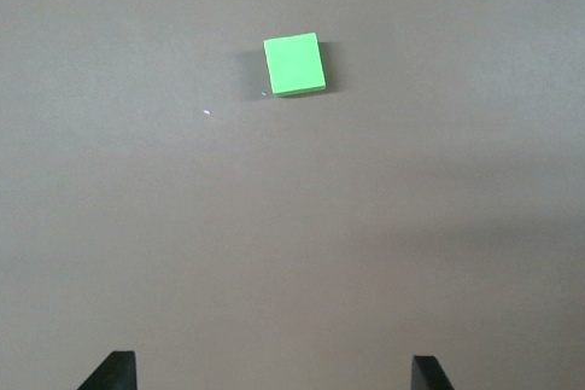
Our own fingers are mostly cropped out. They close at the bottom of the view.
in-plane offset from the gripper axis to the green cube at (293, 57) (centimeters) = left 0.2; up 19.1
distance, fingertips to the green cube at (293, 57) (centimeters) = 42.2
